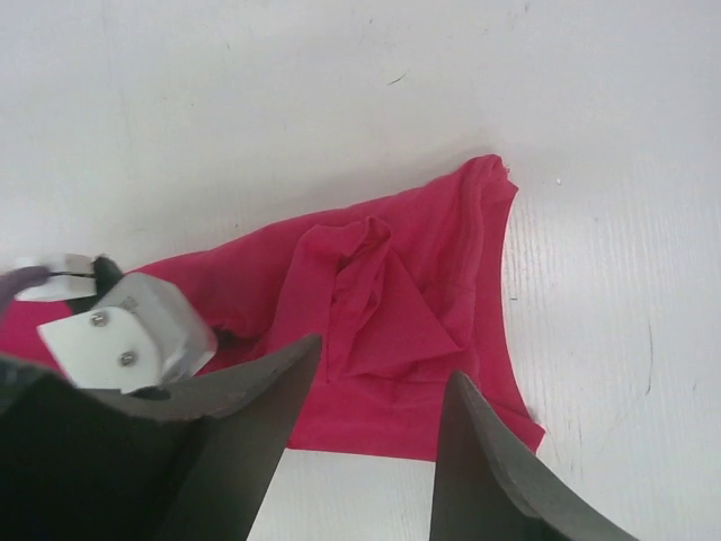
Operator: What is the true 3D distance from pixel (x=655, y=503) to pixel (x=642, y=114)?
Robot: 10.8 inches
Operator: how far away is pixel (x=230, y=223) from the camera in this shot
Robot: 12.7 inches
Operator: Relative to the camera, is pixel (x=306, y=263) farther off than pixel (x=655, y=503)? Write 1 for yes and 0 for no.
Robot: 0
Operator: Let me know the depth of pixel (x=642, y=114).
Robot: 11.2 inches
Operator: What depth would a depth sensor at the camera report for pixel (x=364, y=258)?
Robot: 10.1 inches
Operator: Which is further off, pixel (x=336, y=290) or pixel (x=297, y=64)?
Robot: pixel (x=297, y=64)
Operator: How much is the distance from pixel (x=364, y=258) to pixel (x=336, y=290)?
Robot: 1.0 inches
